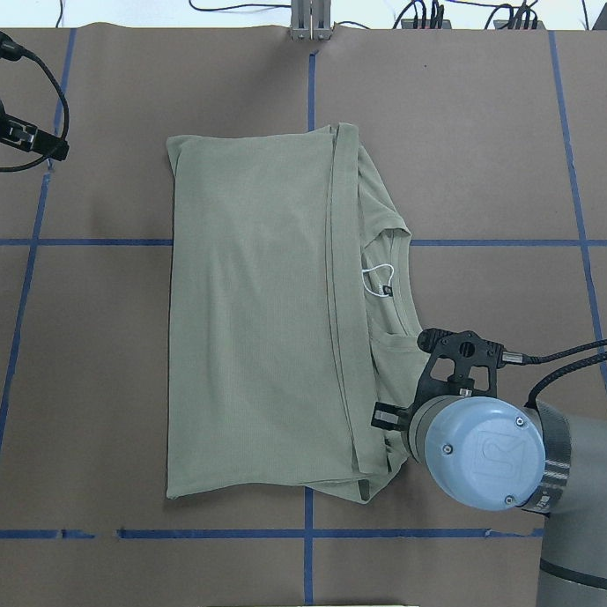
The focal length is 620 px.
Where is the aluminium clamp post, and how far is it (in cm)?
(310, 18), 99.0 cm
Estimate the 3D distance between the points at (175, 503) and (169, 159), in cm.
50.5
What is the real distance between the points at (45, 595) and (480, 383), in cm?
59.9
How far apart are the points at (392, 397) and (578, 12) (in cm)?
89.8
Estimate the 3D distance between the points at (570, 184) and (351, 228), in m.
0.345
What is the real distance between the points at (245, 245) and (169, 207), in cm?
13.6
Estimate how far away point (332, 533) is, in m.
0.760
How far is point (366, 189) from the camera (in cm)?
92.8
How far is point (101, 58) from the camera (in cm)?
100.7
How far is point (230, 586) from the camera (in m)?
0.736
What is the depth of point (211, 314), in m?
0.833
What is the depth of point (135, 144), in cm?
95.4
